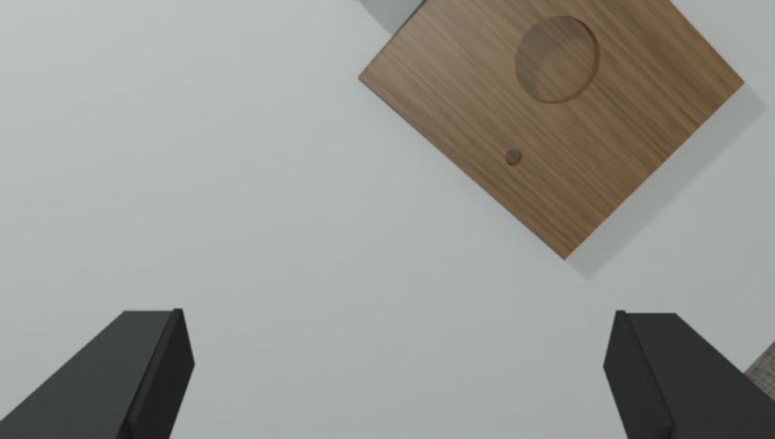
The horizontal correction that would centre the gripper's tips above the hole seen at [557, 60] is 82 millimeters.
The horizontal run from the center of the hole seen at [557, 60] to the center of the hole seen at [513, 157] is 44 millimeters.
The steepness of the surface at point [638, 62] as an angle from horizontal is 0 degrees.
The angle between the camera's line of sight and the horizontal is 71 degrees.
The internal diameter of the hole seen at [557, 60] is 36 millimeters.
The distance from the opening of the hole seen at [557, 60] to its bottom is 7 millimeters.
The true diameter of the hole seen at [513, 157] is 8 millimeters.
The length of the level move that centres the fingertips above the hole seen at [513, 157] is 66 millimeters.
